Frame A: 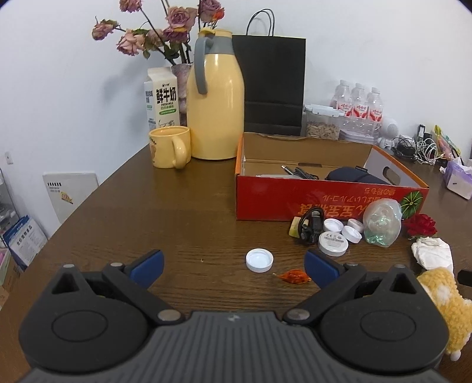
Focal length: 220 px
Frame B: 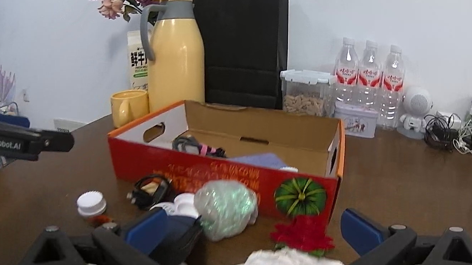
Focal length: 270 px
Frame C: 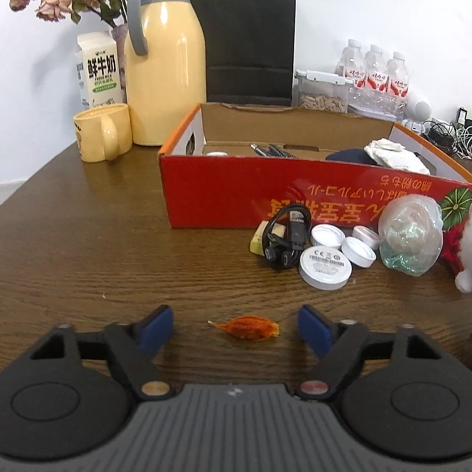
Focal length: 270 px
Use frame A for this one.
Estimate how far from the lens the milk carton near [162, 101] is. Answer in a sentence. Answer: The photo places the milk carton near [162, 101] at a depth of 20.6 inches.
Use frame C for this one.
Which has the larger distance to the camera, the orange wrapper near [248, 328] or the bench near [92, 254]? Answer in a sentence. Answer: Looking at the orange wrapper near [248, 328] and the bench near [92, 254], the one further back is the bench.
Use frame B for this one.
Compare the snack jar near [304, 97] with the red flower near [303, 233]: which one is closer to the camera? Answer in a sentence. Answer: From the camera's viewpoint, the closer of the snack jar near [304, 97] and the red flower near [303, 233] is the red flower.
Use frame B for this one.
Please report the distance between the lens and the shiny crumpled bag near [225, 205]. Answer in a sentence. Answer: The depth of the shiny crumpled bag near [225, 205] is 10.3 inches.
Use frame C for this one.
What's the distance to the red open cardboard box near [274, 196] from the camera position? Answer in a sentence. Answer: The distance from the camera to the red open cardboard box near [274, 196] is 8.5 inches.
